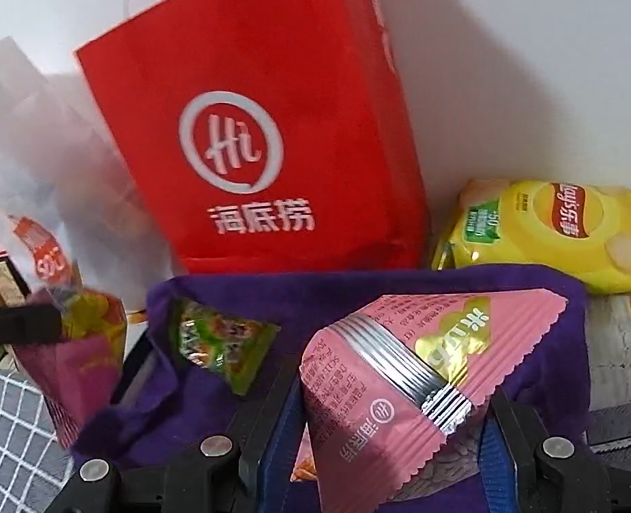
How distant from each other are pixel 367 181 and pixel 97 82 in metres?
0.232

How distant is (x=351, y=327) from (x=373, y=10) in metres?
0.238

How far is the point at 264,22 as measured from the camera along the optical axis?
0.732 ft

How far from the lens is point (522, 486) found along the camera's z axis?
2.44 inches

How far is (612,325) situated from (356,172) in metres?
0.213

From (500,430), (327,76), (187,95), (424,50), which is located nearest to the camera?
(500,430)

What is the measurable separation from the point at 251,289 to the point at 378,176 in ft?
0.517

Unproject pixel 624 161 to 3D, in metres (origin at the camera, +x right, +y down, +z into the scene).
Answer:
(0.279, -0.090, 0.302)

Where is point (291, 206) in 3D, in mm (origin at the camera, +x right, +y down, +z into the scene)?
(-18, -37, 312)

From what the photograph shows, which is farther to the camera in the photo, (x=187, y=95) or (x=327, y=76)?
(x=187, y=95)

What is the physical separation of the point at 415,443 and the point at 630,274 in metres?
0.261

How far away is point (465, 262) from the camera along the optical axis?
0.297 meters

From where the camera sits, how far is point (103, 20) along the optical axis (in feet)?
1.145

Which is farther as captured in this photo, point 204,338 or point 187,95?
point 204,338

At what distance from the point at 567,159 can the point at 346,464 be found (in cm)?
34.5

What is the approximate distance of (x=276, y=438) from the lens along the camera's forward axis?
0.085 meters

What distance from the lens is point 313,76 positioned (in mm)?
239

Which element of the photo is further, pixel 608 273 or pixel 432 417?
pixel 608 273

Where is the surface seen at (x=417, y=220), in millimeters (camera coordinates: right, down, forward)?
(84, -30, 340)

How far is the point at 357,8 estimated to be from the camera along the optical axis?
0.723ft

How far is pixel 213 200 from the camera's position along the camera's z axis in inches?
13.23

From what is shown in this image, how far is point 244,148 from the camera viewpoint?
0.293 metres

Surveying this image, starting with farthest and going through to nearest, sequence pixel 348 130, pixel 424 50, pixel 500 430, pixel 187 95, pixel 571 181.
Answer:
pixel 571 181
pixel 424 50
pixel 187 95
pixel 348 130
pixel 500 430
